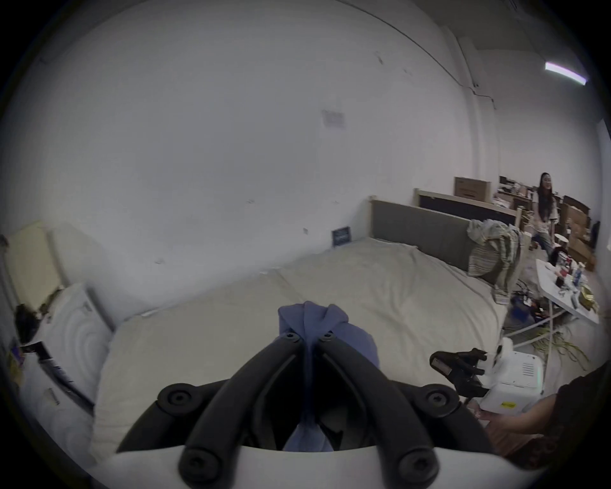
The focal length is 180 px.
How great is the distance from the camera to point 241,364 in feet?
1.71

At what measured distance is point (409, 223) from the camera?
1.06 m

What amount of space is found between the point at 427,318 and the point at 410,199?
158.5cm

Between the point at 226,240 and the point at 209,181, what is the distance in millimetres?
363

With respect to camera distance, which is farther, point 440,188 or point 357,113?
point 440,188

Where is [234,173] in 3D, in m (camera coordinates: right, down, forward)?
(-0.410, -0.412, 0.945)

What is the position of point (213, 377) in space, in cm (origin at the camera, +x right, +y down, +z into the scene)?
(-31.9, 45.5, 46.2)

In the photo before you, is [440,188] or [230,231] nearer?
[230,231]

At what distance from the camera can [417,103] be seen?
1460 millimetres

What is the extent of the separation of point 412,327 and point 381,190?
1.31 metres

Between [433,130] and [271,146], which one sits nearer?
[271,146]

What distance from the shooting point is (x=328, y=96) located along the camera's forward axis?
1.05 m

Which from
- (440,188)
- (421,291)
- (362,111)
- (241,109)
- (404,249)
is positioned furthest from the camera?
(440,188)

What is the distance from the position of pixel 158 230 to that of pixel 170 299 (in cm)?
45.0

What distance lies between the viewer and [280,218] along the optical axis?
3.828 ft

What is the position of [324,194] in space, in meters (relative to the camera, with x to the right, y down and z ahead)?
(0.133, -0.368, 1.278)

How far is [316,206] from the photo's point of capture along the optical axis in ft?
4.18

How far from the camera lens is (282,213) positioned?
1164mm

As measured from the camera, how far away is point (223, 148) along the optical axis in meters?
0.87

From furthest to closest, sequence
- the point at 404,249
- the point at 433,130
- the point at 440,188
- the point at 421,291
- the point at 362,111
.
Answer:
1. the point at 440,188
2. the point at 433,130
3. the point at 362,111
4. the point at 404,249
5. the point at 421,291

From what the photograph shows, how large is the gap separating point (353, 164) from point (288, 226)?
2.402ft

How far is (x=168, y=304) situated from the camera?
3.006ft

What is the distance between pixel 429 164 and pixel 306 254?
1951 millimetres
